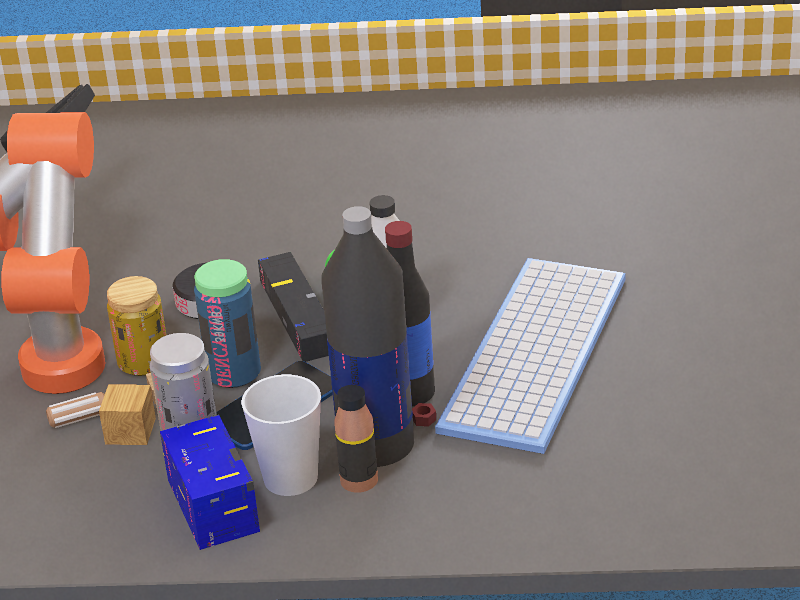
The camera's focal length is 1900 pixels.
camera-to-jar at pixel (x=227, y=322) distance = 221 cm
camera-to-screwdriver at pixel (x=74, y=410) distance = 222 cm
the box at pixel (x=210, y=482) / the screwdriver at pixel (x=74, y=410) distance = 28 cm
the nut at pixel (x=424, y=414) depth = 221 cm
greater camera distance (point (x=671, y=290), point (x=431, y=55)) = point (x=431, y=55)
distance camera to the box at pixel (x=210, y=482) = 202 cm
